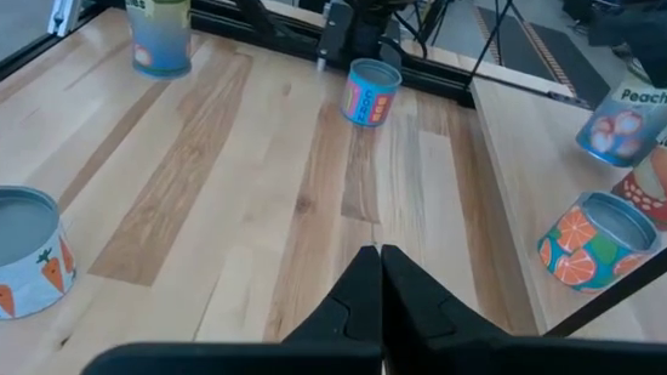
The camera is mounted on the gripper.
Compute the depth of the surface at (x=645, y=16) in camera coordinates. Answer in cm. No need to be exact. 32cm
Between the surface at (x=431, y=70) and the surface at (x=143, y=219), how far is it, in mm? 497mm
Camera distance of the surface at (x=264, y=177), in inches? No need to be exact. 16in
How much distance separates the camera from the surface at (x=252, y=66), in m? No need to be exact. 0.55m
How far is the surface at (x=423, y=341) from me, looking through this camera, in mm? 61mm
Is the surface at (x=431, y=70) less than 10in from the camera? nope
